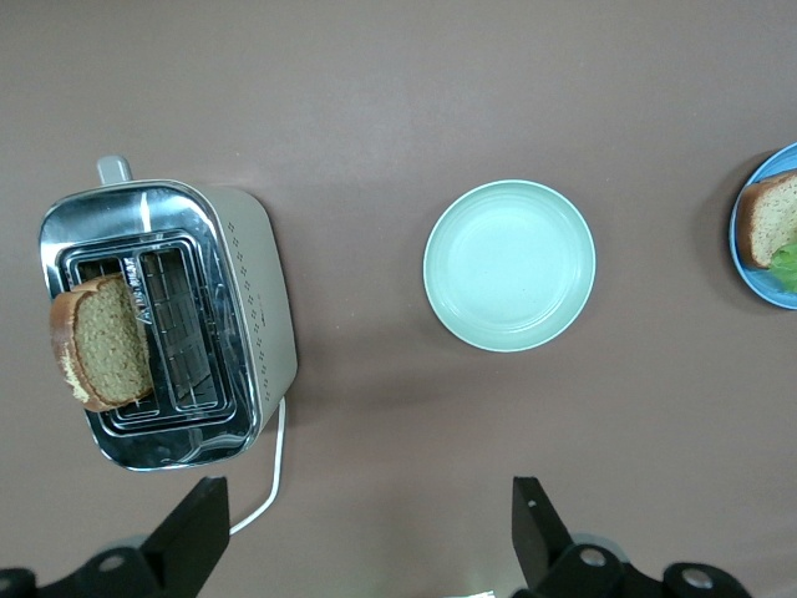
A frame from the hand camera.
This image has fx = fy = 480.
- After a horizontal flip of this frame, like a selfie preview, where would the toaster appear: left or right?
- Right.
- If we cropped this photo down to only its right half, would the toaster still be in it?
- No.
